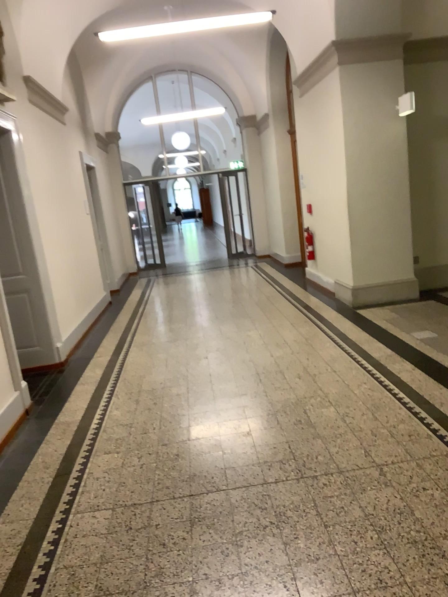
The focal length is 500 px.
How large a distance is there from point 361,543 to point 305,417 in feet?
4.03

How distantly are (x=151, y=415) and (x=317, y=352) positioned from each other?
167 cm

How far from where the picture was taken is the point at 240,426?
10.8 feet

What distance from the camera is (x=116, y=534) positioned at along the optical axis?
235cm

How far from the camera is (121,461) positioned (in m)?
3.01

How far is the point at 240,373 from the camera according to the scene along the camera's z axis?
4.25 meters

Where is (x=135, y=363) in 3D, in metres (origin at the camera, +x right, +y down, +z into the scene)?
(-0.86, 0.65, 4.82)

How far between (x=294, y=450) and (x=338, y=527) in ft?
2.34

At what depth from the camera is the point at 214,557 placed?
213cm

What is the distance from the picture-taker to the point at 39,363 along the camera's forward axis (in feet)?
15.8

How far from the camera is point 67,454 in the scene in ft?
10.4

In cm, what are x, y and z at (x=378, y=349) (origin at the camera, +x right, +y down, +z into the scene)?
(135, 47, 439)

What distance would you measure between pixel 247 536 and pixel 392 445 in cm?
105

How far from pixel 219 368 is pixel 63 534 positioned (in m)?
2.20

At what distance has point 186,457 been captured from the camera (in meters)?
2.97

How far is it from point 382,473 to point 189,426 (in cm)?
133

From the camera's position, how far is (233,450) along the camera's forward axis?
2.99 metres

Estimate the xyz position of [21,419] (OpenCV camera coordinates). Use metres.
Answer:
(-1.53, 0.93, 3.76)
